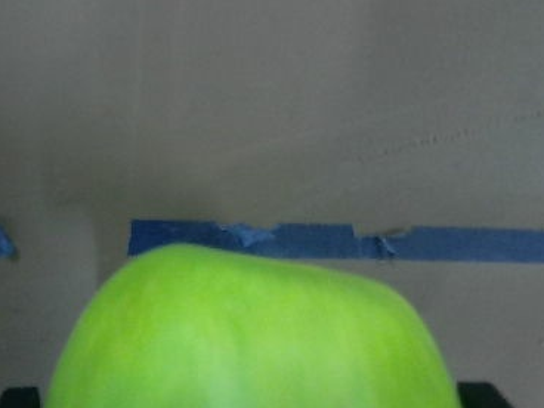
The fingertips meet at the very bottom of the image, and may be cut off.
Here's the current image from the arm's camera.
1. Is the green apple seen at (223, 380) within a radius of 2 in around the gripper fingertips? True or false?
true
